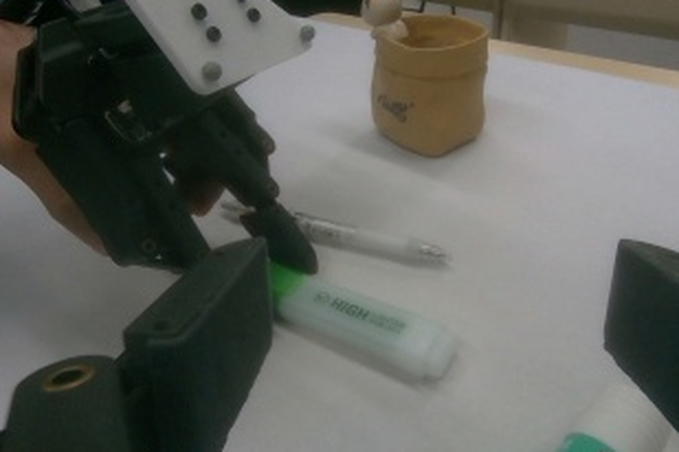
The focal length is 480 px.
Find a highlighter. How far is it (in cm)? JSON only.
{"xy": [401, 339], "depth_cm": 20.1}
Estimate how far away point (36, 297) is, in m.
0.252
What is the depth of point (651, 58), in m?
1.605
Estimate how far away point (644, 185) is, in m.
0.298
